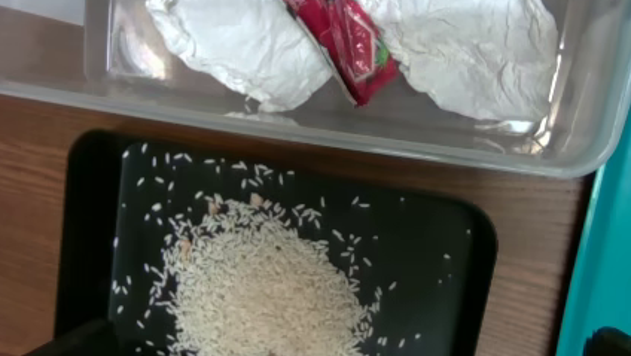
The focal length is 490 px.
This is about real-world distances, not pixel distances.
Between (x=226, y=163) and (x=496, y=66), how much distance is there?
0.596 ft

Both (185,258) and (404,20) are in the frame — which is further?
(185,258)

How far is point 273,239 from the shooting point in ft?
1.071

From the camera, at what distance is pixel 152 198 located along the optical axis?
0.350m

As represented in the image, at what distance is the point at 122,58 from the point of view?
34.6cm

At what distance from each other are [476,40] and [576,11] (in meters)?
0.057

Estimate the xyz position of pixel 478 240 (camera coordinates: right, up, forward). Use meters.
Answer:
(0.100, -0.038, 0.291)

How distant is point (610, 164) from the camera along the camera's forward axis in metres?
0.261

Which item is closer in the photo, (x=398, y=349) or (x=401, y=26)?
(x=401, y=26)

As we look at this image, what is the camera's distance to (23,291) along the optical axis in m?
0.399

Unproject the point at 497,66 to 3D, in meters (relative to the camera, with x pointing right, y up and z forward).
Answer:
(0.099, 0.061, 0.255)

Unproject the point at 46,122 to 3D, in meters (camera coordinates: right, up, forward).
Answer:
(-0.199, 0.041, 0.375)

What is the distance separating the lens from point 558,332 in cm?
28.3

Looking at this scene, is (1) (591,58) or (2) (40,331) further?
(2) (40,331)

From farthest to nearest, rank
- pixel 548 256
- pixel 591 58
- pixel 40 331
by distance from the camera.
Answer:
pixel 40 331 → pixel 548 256 → pixel 591 58

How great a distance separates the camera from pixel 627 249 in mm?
264

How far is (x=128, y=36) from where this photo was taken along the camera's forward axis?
1.123 feet

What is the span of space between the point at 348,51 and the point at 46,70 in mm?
183

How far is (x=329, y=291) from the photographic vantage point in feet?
1.047

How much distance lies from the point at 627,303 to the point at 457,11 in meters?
0.195

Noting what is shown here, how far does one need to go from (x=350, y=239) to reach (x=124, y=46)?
204mm

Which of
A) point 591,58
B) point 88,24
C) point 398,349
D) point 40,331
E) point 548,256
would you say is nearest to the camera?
point 591,58

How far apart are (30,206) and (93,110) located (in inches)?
3.71
